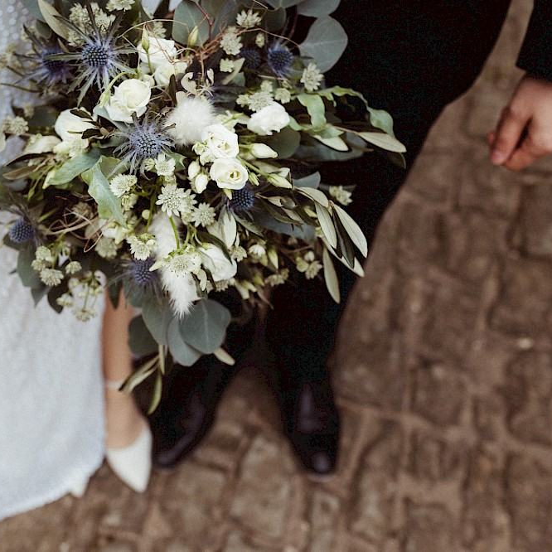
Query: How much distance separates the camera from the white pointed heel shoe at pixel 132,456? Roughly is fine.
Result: 1.4m
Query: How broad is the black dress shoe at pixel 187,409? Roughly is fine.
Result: 0.1m
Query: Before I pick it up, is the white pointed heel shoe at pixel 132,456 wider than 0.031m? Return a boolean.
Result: true
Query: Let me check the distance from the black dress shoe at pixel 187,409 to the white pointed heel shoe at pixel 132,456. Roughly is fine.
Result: 0.1m
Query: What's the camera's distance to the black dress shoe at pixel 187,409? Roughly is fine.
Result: 1.4m
